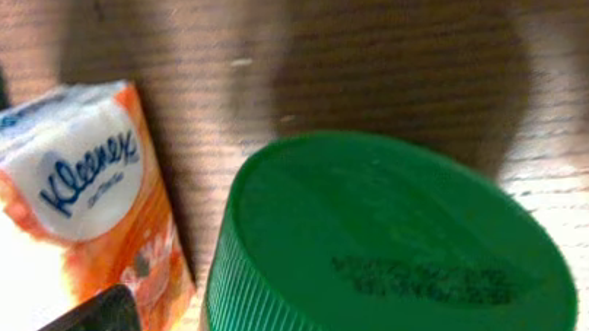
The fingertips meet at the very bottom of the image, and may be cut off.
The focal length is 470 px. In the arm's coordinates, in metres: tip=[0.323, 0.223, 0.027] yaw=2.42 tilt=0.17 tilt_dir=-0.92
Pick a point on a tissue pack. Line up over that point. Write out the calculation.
Tissue pack: at (96, 201)
Spot straight below the gripper: (377, 220)
Error right in the picture ≈ -0.057 m
Error up in the picture ≈ 0.018 m
Picture right, in the arm's axes = (cos(yaw), sin(yaw)) = (cos(2.42), sin(2.42)) = (-0.751, 0.661)
Picture up, in the arm's axes = (-sin(yaw), cos(yaw)) = (-0.661, -0.751)
Move = error right × picture right + error up × picture up = -0.057 × (-0.751, 0.661) + 0.018 × (-0.661, -0.751) = (0.031, -0.051) m
Target = tip + move = (0.323, 0.223) + (0.031, -0.051) = (0.354, 0.172) m
Length of the move = √(0.031² + (-0.051)²) = 0.060 m
Lined up before the move (within 0.02 m)? 0.060 ≥ 0.02, so no
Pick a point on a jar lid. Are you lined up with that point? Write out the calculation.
Jar lid: at (388, 273)
Spot straight below the gripper: (377, 220)
Error right in the picture ≈ 0.008 m
Error up in the picture ≈ 0.021 m (measured in the arm's xy plane; from this camera angle, the point appears below the landing spot)
Picture right, in the arm's axes = (cos(yaw), sin(yaw)) = (cos(2.42), sin(2.42)) = (-0.751, 0.661)
Picture up, in the arm's axes = (-sin(yaw), cos(yaw)) = (-0.661, -0.751)
Move = error right × picture right + error up × picture up = 0.008 × (-0.751, 0.661) + 0.021 × (-0.661, -0.751) = (-0.020, -0.010) m
Target = tip + move = (0.323, 0.223) + (-0.020, -0.010) = (0.303, 0.213) m
Length of the move = √((-0.020)² + (-0.010)²) = 0.022 m
Lined up (within 0.02 m)? 0.022 ≥ 0.02, so no
